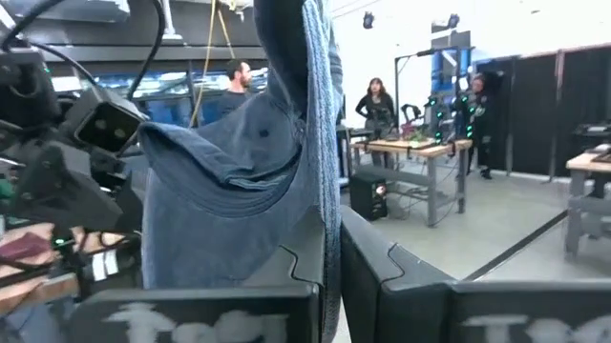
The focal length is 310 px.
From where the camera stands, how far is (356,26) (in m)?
5.23

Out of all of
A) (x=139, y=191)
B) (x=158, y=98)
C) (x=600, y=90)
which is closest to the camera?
(x=139, y=191)

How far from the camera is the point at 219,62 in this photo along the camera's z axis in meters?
5.21

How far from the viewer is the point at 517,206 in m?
3.58

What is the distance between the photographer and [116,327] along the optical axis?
0.04 m

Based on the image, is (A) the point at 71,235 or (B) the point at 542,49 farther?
(B) the point at 542,49

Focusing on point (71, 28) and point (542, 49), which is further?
point (71, 28)

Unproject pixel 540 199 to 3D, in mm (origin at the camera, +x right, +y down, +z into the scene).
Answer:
(2834, 370, 3679)

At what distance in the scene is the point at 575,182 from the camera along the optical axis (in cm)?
238.6

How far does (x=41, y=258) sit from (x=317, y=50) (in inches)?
71.04

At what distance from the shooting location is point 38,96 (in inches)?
11.04

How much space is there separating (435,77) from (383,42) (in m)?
1.12

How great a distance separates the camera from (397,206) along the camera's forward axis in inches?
155.71

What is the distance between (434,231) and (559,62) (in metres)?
2.61

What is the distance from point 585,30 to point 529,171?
175.9cm

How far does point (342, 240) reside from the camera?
0.09m

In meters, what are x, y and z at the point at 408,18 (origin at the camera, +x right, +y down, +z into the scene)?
(1.622, -2.350, 4.816)

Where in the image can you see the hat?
(239, 181)
